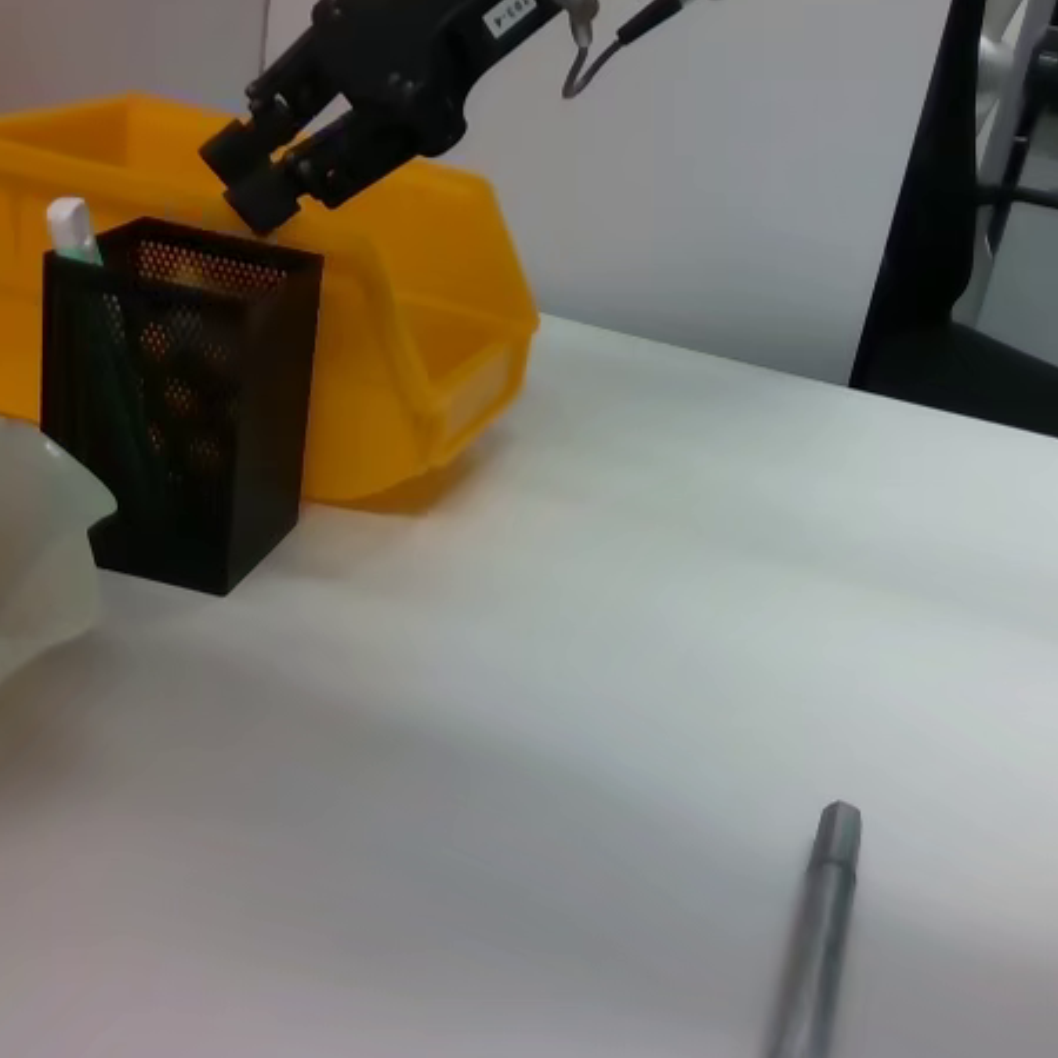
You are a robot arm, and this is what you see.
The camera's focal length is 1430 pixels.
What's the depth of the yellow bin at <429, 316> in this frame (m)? 0.657
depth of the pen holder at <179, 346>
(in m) 0.468
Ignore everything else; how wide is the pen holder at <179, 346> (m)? 0.095
